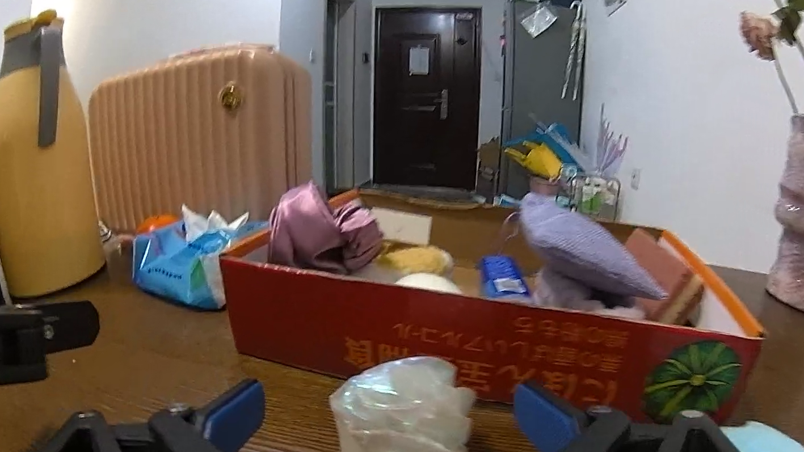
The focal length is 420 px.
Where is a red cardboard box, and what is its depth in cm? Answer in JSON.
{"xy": [447, 329], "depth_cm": 21.5}
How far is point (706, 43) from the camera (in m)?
0.835
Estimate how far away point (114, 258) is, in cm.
45.6
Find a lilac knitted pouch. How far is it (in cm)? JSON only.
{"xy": [584, 245], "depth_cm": 22.6}
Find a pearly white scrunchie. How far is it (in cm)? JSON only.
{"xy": [403, 429], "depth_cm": 13.6}
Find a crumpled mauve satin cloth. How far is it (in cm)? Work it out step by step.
Pixel: (323, 228)
Opposite edges: (270, 219), (381, 236)
Apparent size = sqrt((381 - 270)^2 + (236 - 219)^2) = 112 px
Physical size ≈ 6.9 cm
Distance from the camera = focal length * physical size / apparent size = 420 * 6.9 / 112 = 25.9 cm
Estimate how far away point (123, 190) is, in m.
0.475
